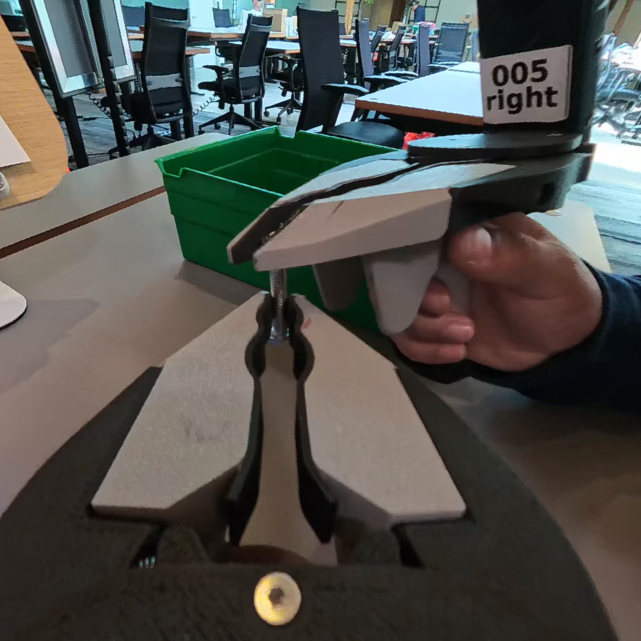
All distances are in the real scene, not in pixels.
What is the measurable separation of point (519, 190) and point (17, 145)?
0.306 metres

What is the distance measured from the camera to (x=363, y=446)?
0.076 m

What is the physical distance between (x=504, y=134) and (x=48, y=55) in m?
0.780

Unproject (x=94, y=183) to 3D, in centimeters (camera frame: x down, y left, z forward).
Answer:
(-20.8, 34.6, 55.1)

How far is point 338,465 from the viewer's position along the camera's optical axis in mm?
72

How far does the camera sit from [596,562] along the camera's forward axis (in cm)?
21.1

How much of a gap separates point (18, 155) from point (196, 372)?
0.268 metres

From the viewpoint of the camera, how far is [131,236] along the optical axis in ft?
1.414

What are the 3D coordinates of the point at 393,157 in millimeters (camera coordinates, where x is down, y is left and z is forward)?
(-81, -34, 198)

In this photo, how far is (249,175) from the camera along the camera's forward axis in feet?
1.546

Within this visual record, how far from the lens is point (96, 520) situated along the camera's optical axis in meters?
0.058

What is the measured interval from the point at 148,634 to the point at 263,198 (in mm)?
295

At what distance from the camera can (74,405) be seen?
0.237m

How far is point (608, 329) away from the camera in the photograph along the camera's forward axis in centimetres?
23.0

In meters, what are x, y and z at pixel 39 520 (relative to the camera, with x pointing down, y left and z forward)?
(0.032, 0.046, 0.057)

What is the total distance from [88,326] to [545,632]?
0.335m

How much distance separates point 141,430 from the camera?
2.92 inches
